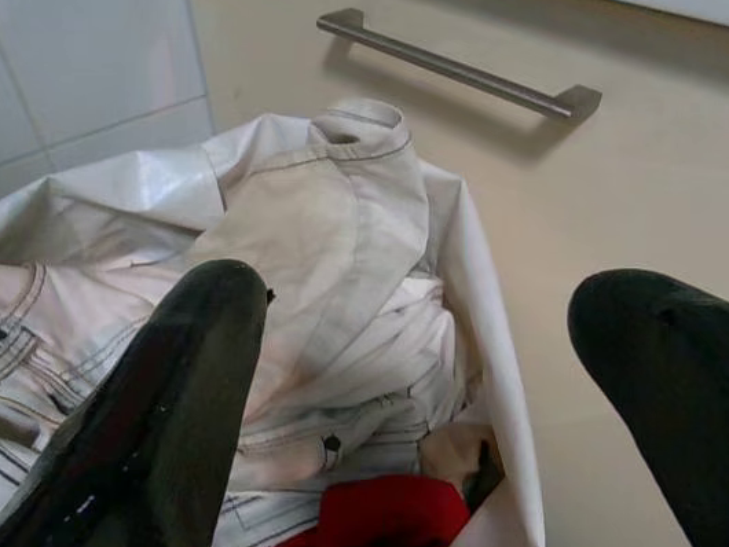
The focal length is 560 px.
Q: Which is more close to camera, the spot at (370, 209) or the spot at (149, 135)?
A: spot at (370, 209)
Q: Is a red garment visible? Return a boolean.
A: true
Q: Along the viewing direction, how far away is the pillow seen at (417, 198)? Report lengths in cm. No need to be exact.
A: not in frame
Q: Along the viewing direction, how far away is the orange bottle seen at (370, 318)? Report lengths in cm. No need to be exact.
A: not found
